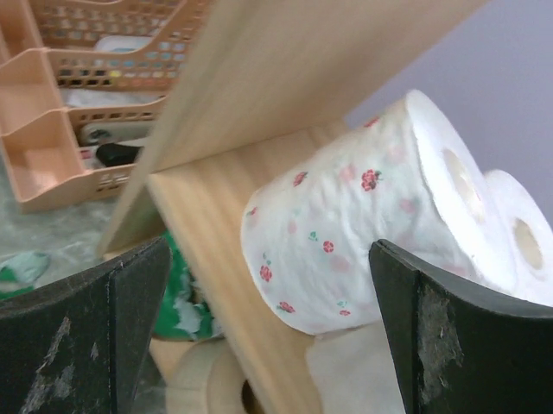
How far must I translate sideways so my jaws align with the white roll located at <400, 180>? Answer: I'd say 0.055 metres right.
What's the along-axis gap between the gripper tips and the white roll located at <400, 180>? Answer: 0.022 metres along the approach axis.
